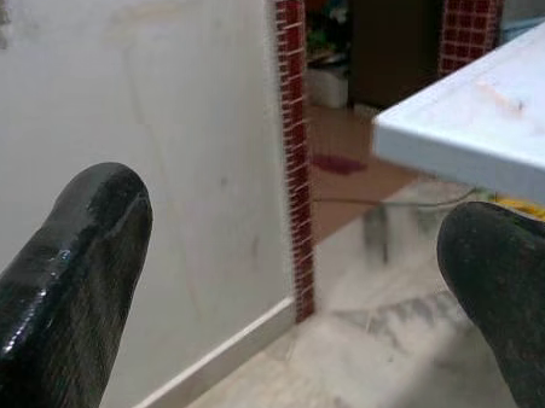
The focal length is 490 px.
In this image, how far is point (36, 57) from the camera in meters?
0.660

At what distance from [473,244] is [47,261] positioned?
7.4 centimetres

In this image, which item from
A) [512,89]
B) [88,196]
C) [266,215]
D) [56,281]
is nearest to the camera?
[56,281]

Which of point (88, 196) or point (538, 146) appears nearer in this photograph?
point (88, 196)

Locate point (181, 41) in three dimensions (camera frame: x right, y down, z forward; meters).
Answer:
(-0.152, -0.272, 0.807)

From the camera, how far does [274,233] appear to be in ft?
3.637

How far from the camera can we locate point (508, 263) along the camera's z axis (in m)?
0.083

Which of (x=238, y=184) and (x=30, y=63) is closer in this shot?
(x=30, y=63)

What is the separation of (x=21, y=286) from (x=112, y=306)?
2.1cm

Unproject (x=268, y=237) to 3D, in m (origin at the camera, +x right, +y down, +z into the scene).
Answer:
(-0.010, 0.072, 1.100)

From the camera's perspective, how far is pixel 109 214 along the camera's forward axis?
8.1 cm

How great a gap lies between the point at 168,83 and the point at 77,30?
170 mm

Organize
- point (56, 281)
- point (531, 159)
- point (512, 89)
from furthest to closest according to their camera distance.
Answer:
point (512, 89)
point (531, 159)
point (56, 281)

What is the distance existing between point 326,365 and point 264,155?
1.686 feet

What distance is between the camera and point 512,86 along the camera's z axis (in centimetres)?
61.5

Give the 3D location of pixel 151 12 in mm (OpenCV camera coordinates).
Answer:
(-191, -301, 757)

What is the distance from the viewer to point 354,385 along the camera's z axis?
1102 mm

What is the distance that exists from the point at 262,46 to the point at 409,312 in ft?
2.524

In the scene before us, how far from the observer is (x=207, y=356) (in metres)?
1.085

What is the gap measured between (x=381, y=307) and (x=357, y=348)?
0.501 ft

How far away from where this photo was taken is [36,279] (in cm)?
6.3

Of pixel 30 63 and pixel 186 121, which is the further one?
pixel 186 121

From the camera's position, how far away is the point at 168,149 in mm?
852
